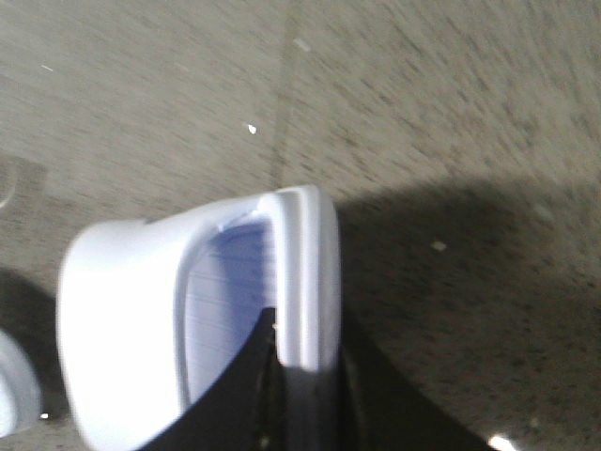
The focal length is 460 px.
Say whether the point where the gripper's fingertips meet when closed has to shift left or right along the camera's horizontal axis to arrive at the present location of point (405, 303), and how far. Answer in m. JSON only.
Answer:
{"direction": "right", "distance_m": 0.040}

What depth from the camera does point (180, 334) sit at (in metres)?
0.159

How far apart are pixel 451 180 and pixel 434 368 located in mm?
72

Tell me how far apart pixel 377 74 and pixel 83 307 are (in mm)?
169

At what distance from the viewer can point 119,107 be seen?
1.156 feet

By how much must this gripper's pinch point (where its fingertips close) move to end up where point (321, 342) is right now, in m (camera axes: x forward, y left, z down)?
(-0.029, -0.002, -0.008)

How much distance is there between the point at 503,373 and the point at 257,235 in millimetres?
96

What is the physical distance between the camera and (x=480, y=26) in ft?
0.618

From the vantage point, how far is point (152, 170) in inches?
12.21

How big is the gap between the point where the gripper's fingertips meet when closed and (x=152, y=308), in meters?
0.073

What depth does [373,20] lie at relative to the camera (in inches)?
8.72

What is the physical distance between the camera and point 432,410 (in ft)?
0.229

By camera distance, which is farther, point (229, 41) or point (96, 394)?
point (229, 41)

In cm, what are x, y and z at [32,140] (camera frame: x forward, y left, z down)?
(43.7, 24.8, -6.9)

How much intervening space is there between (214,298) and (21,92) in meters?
0.432

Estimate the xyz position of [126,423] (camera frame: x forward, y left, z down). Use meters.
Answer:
(0.198, 0.073, 0.088)

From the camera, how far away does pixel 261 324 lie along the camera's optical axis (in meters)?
0.101

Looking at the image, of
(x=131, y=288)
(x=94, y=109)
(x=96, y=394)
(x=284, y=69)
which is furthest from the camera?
(x=94, y=109)

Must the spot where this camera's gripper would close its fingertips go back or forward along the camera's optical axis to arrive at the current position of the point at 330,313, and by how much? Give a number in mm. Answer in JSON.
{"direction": "back", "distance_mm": 27}

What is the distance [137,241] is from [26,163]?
1.018ft

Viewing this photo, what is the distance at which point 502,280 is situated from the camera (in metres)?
0.164

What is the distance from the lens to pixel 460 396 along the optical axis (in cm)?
16.5

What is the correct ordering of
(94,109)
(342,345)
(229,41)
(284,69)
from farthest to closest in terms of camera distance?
(94,109)
(229,41)
(284,69)
(342,345)

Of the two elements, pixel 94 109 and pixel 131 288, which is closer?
pixel 131 288

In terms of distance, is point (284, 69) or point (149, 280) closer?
point (149, 280)

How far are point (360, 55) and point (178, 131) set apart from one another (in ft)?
0.441

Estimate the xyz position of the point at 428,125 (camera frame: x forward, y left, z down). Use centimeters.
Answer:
(19.4, -5.5, -3.7)
